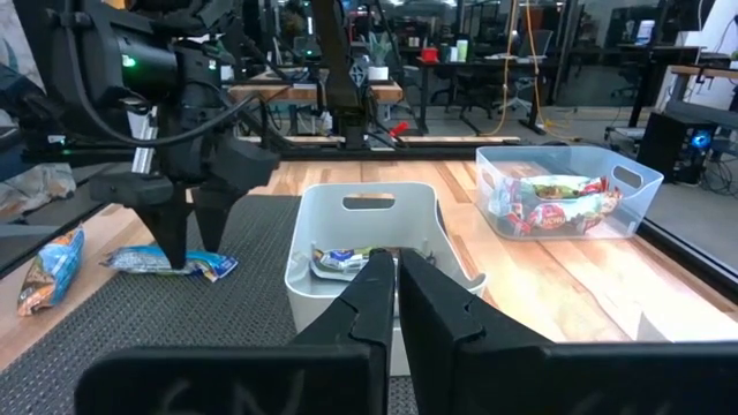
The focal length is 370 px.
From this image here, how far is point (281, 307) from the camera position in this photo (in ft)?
1.14

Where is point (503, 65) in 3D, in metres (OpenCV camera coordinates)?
(1.245, -1.296, 3.420)

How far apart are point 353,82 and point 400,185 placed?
1.027 feet

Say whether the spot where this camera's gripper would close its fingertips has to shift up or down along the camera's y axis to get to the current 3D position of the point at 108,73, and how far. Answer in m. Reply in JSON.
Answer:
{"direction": "up", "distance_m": 0.113}

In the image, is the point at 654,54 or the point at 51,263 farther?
the point at 654,54

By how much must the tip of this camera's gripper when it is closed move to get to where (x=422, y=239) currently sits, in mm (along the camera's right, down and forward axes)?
(53, 18, 322)

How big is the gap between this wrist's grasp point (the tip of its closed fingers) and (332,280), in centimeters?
27.3

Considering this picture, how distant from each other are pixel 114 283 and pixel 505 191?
436 mm

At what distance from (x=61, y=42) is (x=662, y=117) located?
11.884 ft

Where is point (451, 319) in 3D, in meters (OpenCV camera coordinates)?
(0.015, 0.020, 0.067)

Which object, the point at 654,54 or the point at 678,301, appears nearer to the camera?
the point at 678,301

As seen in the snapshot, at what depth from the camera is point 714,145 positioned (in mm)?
2739

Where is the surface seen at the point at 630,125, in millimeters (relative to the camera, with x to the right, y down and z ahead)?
(2609, -813, 3694)

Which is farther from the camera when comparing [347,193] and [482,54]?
[482,54]

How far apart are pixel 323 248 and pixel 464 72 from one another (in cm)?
354.3

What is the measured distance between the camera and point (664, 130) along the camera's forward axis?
2.84 meters

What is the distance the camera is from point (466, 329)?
0.06m

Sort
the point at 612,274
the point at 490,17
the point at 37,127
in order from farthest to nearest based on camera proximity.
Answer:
1. the point at 490,17
2. the point at 37,127
3. the point at 612,274

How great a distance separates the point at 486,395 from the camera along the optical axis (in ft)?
0.17

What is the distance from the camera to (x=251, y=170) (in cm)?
35.0

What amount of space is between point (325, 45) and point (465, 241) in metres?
0.38

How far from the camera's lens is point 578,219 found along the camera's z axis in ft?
1.49

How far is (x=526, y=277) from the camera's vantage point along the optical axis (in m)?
0.39

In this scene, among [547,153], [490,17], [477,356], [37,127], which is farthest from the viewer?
[490,17]

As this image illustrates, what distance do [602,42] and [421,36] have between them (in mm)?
1773

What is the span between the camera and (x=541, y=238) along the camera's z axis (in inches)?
18.12

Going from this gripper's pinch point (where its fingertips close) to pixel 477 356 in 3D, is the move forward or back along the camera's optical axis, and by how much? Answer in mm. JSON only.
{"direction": "back", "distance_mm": 54}
